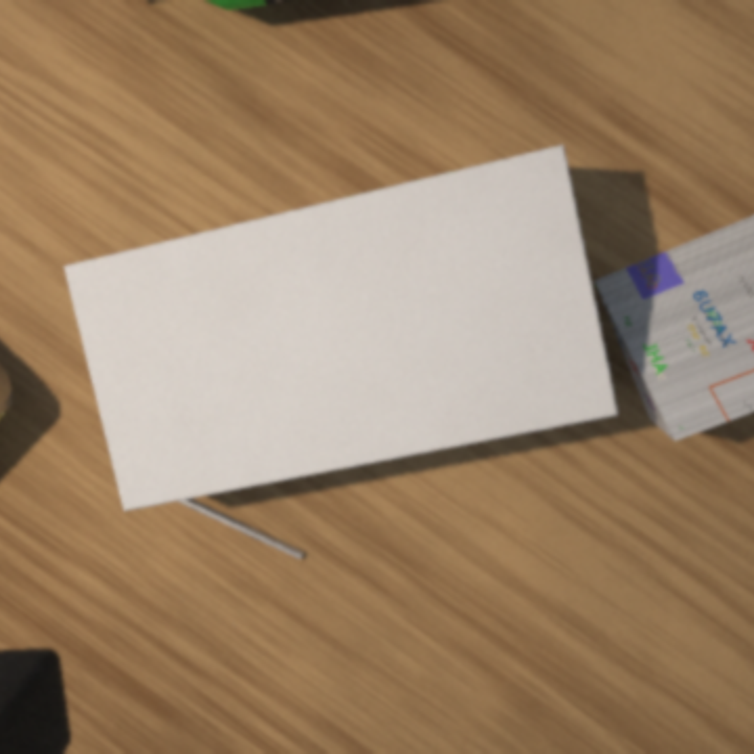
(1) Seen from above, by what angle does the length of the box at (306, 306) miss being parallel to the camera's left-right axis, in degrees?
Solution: 13°
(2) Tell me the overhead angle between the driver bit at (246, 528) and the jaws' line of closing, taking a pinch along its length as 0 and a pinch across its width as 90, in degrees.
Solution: 27°
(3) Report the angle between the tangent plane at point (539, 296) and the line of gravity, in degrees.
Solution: 90°
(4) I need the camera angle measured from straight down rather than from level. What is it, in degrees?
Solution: 10°
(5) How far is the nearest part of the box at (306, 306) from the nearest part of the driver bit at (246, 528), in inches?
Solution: 0.2 inches
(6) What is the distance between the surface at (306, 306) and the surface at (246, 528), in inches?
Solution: 5.4 inches
